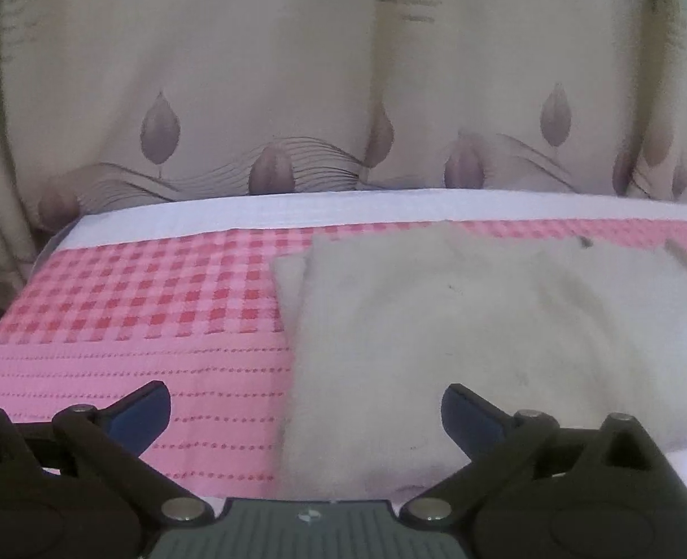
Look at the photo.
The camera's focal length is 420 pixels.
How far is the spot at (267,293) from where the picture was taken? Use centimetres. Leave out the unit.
33.5
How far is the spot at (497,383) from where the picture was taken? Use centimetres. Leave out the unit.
23.2
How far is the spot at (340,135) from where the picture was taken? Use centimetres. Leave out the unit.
45.7
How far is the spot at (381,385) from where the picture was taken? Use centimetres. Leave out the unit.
23.6
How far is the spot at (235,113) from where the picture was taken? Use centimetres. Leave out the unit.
43.2
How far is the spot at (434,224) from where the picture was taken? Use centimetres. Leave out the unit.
40.9
